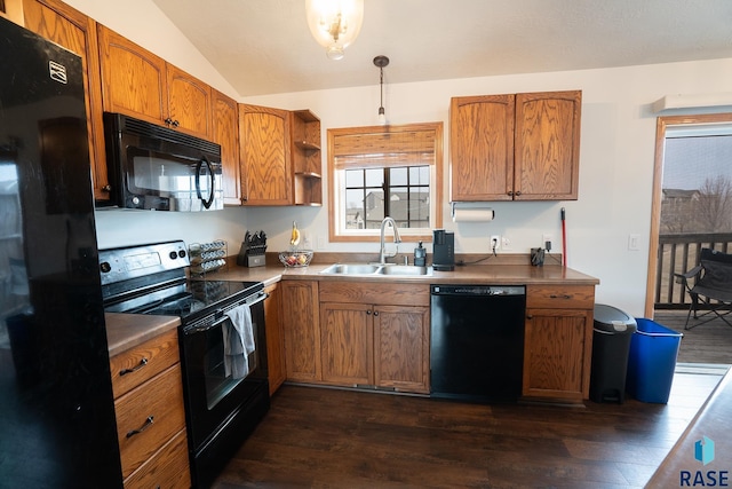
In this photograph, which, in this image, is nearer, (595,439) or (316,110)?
(595,439)

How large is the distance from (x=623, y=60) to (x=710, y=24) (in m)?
0.45

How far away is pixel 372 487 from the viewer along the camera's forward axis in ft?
5.15

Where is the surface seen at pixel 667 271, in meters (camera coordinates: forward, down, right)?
(3.91, 0.33, 3.66)

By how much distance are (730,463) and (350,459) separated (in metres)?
1.64

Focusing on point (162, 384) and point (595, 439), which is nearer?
point (162, 384)

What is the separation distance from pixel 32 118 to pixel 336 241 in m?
2.28

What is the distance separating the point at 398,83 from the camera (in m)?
2.72

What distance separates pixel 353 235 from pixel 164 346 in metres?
1.85

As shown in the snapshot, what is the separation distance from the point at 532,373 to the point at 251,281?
1.99 meters

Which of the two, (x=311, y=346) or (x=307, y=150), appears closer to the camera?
(x=311, y=346)

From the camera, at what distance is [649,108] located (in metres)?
2.46

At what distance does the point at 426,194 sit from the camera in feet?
9.48

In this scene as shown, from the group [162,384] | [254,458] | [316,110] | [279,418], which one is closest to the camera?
[162,384]

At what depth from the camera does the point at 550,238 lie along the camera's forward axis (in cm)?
265

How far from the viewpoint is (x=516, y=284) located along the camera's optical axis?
2.10m

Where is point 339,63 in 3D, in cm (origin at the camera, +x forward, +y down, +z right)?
(254, -143, -21)

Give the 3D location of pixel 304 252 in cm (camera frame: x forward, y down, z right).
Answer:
(277, 7, -53)

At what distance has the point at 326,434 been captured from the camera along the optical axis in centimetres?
195

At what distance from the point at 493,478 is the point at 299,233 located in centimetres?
226

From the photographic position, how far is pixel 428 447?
1.83 metres

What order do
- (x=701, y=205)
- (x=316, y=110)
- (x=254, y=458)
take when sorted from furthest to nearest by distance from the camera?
(x=701, y=205) → (x=316, y=110) → (x=254, y=458)

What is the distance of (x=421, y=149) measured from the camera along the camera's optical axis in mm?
2768
